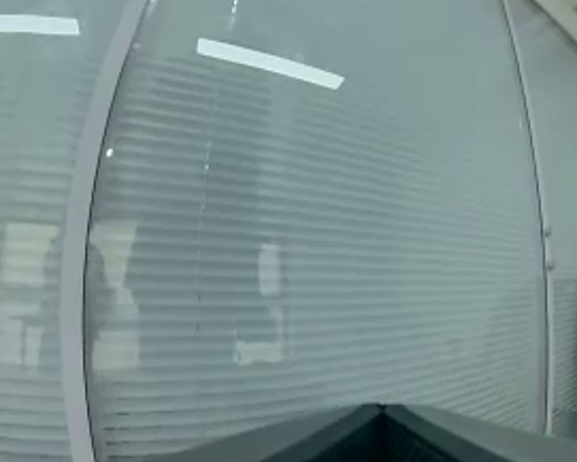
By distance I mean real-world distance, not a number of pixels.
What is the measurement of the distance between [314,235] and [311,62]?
33.0 cm

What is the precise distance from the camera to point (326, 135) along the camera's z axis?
561 mm

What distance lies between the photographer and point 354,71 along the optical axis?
60.4 centimetres

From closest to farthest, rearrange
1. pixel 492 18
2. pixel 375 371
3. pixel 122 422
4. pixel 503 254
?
pixel 122 422, pixel 375 371, pixel 503 254, pixel 492 18

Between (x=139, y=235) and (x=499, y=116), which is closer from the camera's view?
(x=139, y=235)

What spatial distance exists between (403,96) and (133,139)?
0.52 metres

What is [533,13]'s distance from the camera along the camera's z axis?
0.97 meters

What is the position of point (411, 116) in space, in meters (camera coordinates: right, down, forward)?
(0.255, -0.253, 0.634)

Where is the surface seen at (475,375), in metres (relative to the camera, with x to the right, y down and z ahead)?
(0.395, 0.323, 0.579)

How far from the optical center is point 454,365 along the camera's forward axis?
1.858ft

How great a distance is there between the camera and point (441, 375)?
1.811 feet

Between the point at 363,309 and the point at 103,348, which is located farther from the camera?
the point at 363,309

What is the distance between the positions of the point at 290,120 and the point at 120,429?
0.53 m

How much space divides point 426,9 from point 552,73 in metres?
0.70

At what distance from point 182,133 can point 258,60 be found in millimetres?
191

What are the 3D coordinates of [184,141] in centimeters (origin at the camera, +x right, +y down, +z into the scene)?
(-15.9, -13.3, 48.6)

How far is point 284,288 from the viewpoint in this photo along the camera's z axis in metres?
0.49

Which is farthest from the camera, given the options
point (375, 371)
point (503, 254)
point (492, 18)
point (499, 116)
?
point (492, 18)

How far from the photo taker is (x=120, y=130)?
0.46m

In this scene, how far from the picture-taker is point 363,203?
56.1 cm

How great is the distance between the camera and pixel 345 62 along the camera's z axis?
1.976 feet

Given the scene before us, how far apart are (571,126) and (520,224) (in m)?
0.65
